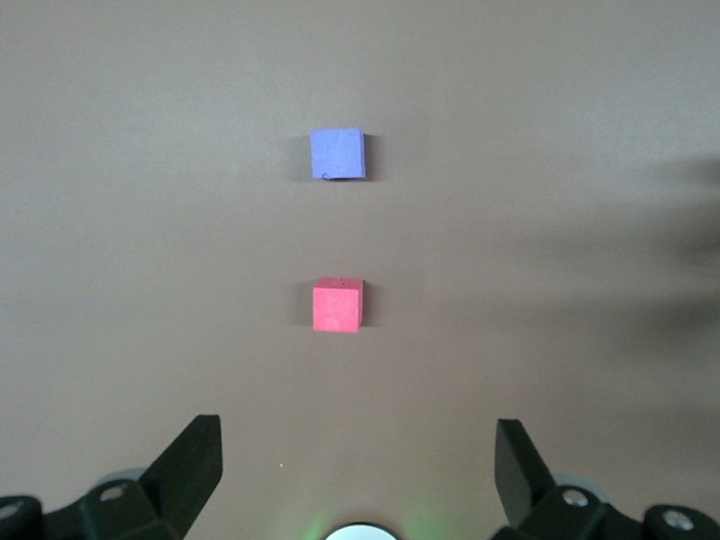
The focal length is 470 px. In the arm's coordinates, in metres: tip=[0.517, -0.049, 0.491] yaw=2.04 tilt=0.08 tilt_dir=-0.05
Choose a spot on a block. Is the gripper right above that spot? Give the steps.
Block: at (338, 297)
Going straight down, the gripper lands at: (394, 259)
Offset right in the image ≈ -0.073 m
Offset up in the image ≈ -0.042 m
Image right, in the arm's axes = (cos(yaw), sin(yaw)) = (cos(2.04), sin(2.04)) = (-0.452, 0.892)
Image up, in the arm's axes = (-sin(yaw), cos(yaw)) = (-0.892, -0.452)
Move = offset right × image right + offset up × image up = -0.073 × (-0.452, 0.892) + (-0.042) × (-0.892, -0.452) = (0.070, -0.046) m
Target = tip + move = (0.517, -0.049) + (0.070, -0.046) = (0.587, -0.095) m
Distance to move = √(0.070² + (-0.046)²) = 0.084 m
Lined up (within 0.02 m)? 0.084 ≥ 0.02, so no
